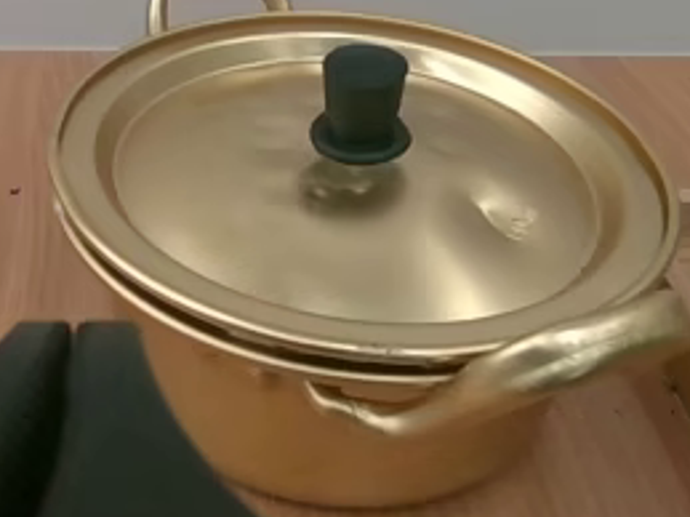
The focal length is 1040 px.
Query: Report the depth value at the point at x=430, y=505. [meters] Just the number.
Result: 0.30
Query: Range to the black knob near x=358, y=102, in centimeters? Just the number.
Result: 27
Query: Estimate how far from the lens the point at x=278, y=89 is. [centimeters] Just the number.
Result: 32
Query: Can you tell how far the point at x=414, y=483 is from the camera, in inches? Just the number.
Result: 11
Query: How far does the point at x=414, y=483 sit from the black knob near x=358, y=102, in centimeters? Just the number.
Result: 10
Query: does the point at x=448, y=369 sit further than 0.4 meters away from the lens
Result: Nope
